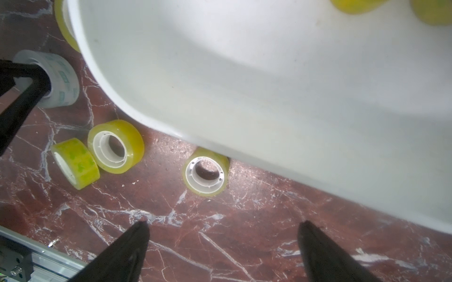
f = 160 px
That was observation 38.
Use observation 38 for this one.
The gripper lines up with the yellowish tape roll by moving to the left.
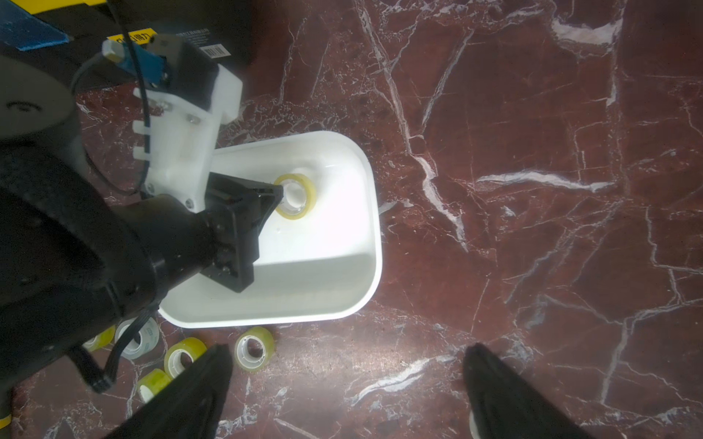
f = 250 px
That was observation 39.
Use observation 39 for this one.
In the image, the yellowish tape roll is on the left.
